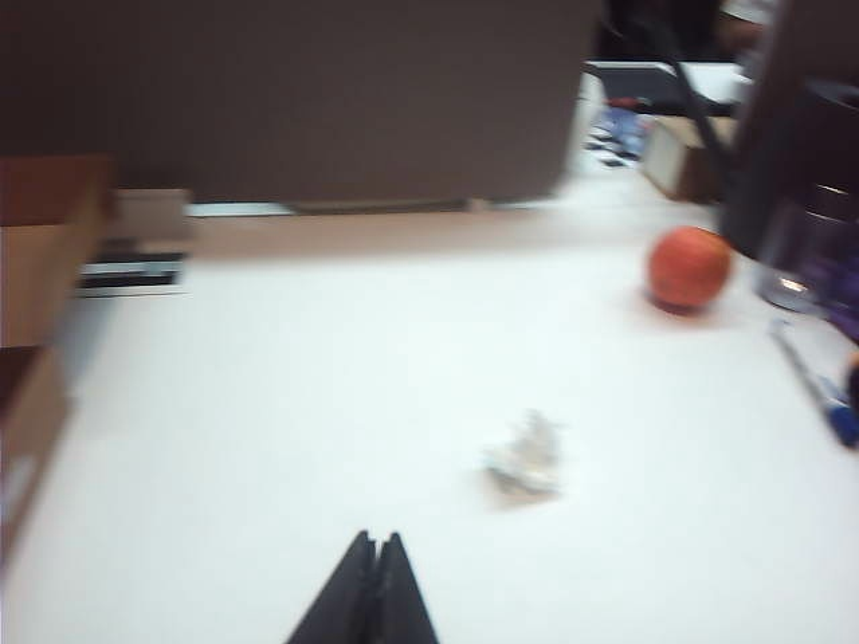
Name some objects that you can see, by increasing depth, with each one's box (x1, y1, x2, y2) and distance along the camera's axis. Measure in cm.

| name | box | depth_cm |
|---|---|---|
| cardboard box | [0, 347, 67, 562] | 37.4 |
| blue pen | [770, 319, 859, 448] | 45.6 |
| cardboard box | [0, 156, 114, 346] | 54.1 |
| clear glass cup | [757, 186, 859, 314] | 57.0 |
| cardboard box | [640, 117, 736, 203] | 77.7 |

